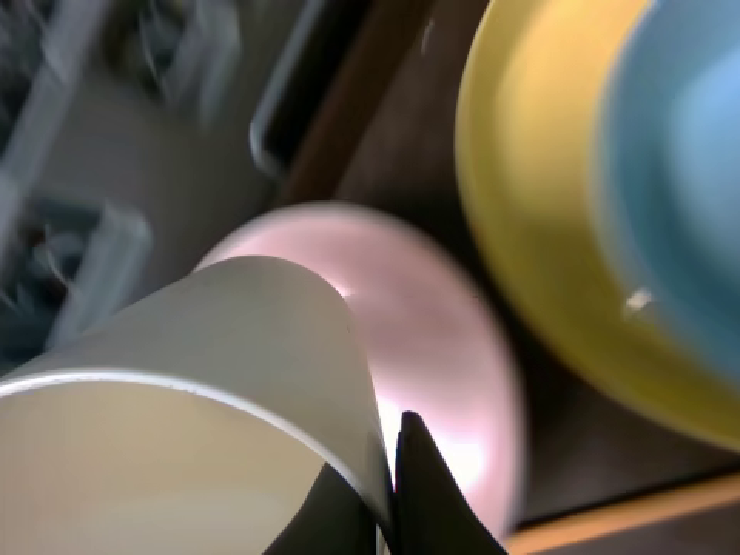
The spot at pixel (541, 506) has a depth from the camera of 16.1cm.
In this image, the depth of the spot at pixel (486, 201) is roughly 16.3cm.
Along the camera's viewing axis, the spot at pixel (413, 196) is 19.0cm out.
